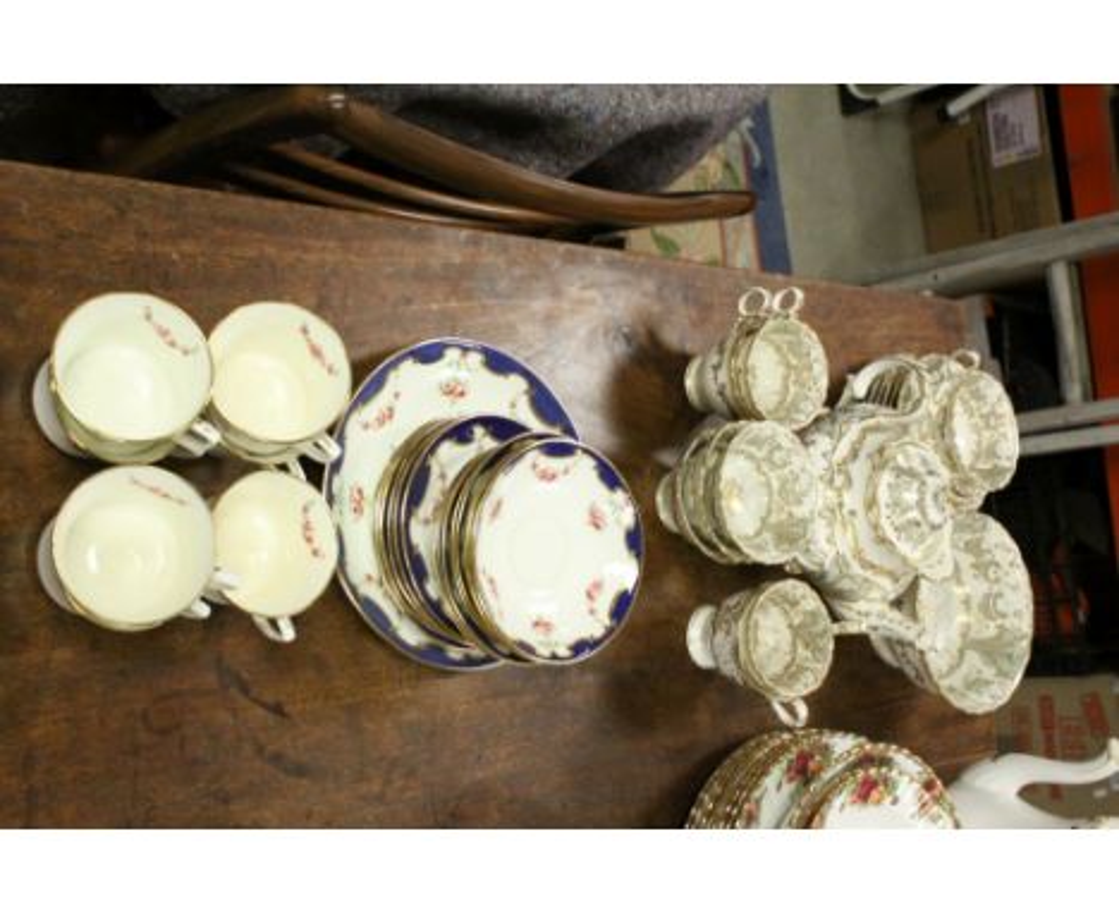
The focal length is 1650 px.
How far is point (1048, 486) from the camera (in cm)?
220.6
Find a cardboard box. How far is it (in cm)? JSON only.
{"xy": [986, 170], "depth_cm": 252.5}
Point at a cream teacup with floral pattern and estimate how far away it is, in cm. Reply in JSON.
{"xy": [273, 548], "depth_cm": 99.0}
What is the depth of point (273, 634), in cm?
98.9
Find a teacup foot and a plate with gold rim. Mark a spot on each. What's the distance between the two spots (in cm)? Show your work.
Teacup foot: at (51, 414), depth ≈ 93.3 cm
Plate with gold rim: at (386, 431), depth ≈ 105.7 cm
Difference across the image ≈ 17.7 cm
Depth difference = 105.7 - 93.3 = 12.4 cm
Distance = sqrt(difference across the image^2 + depth difference^2) = sqrt(17.7^2 + 12.4^2) = 21.6 cm
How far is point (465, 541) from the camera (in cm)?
99.9
